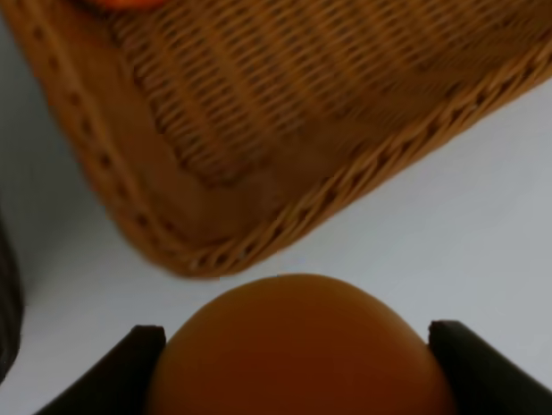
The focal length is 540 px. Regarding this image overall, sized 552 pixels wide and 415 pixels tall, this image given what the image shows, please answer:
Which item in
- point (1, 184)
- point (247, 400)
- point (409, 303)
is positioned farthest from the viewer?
point (409, 303)

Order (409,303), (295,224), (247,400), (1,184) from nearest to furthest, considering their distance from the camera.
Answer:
1. (247,400)
2. (295,224)
3. (1,184)
4. (409,303)

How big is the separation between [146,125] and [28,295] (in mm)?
82

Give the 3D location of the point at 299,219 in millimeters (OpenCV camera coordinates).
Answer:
(8, 4, 187)

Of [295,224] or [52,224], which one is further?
[52,224]

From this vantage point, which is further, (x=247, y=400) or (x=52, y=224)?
(x=52, y=224)

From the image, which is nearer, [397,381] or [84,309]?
[397,381]

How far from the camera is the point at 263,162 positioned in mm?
236

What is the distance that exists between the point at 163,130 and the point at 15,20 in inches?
2.89

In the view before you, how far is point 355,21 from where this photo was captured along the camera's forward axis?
249 mm

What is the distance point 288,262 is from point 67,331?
3.91 inches

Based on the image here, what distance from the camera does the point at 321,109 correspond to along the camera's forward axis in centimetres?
24.3

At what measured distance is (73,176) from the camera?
0.741ft

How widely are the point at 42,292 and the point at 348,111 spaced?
0.489 feet

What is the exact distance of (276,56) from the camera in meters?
0.242

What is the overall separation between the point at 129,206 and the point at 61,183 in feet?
0.220

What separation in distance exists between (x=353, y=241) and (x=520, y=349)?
0.099 m

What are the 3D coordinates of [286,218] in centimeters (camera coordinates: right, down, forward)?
(0.4, 0.4, 18.6)

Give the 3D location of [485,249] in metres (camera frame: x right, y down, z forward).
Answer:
(0.102, 0.021, 0.266)

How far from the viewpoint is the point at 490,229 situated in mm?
267

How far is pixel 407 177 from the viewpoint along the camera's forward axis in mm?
269

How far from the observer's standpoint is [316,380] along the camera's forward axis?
79 mm

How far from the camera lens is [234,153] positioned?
23.7 centimetres
